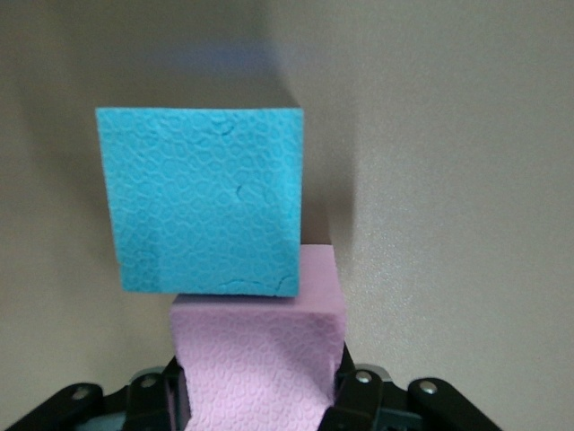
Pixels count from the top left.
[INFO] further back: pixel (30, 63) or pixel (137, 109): pixel (30, 63)
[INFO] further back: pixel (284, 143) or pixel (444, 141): pixel (444, 141)
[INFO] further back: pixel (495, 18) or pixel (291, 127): pixel (495, 18)
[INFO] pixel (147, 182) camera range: 11 cm
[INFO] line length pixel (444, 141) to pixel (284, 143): 9 cm
